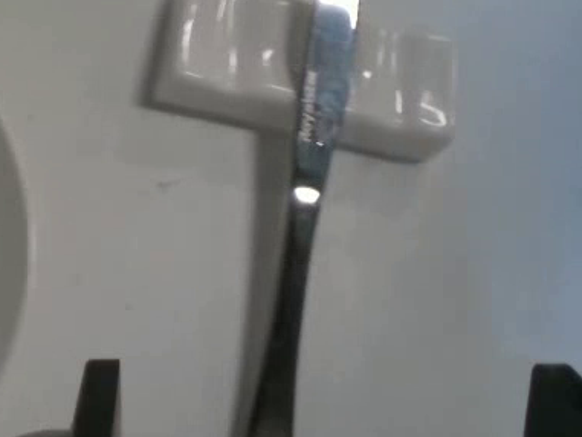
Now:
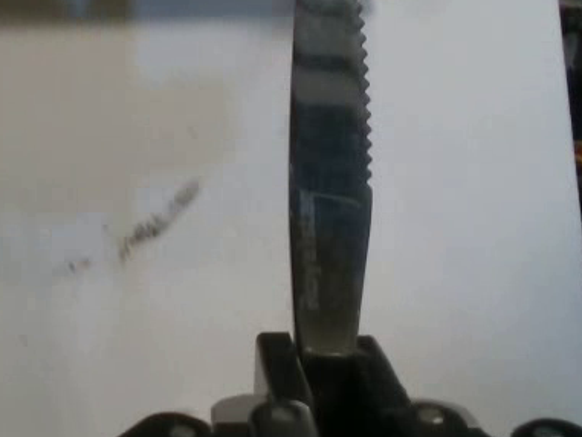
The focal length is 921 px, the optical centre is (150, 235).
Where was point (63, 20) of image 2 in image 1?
out of view
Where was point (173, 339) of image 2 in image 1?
out of view
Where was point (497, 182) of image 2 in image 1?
out of view
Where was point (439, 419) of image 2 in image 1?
on the gripper
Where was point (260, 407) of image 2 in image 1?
on the gripper
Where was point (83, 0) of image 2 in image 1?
out of view
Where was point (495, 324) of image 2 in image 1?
out of view
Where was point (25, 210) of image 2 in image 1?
out of view
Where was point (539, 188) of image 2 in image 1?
out of view
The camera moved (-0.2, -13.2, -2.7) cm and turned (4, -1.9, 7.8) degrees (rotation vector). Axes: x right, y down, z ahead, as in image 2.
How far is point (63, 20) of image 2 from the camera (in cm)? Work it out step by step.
Same point in image 1: out of view, so can't triangulate
Estimated depth: about 39.8 cm
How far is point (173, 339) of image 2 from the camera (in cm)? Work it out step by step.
Same point in image 1: out of view, so can't triangulate
Estimated depth: about 37.0 cm
